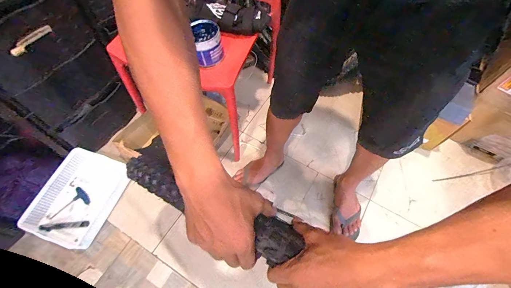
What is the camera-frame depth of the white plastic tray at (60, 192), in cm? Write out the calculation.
Opposite edges: (103, 154), (48, 241)
Physical span parallel to the image plane ≈ 39.0 cm
Span in pixels = sqrt((103 - 48)^2 + (241 - 154)^2) = 103 px
Focal length ≈ 260 px
Distance = focal length * physical span / span in pixels = 260 * 39.0 / 103 = 98.4 cm
